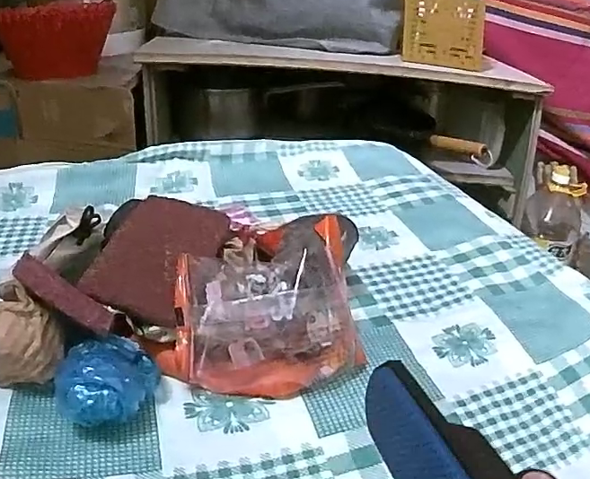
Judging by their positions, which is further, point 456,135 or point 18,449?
point 456,135

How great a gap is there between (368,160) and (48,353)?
45.2 cm

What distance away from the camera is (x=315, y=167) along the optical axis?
0.61 meters

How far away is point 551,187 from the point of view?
1241 mm

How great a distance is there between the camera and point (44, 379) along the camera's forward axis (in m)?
0.26

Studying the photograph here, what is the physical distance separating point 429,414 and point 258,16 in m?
1.00

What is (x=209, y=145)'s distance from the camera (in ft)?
1.92

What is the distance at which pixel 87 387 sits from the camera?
236 mm

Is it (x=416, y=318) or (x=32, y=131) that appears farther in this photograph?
(x=32, y=131)

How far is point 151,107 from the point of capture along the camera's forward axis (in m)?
0.93

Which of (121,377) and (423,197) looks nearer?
(121,377)

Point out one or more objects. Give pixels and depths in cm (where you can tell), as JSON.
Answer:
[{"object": "orange-edged clear plastic bag", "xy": [267, 322]}, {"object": "tan scrunched paper wad", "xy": [24, 340], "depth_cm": 25.0}, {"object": "crumpled blue plastic ball", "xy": [107, 382], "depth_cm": 23.9}]

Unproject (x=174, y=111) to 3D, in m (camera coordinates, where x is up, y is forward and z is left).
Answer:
(0.249, 1.041, 0.229)

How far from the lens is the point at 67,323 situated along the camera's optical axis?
27.1 centimetres

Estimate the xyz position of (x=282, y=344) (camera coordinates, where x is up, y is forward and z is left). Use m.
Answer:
(-0.056, 0.296, 0.005)

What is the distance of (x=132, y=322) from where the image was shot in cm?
29.3

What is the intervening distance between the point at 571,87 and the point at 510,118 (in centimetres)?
46.4

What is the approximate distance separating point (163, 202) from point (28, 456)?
0.18 meters
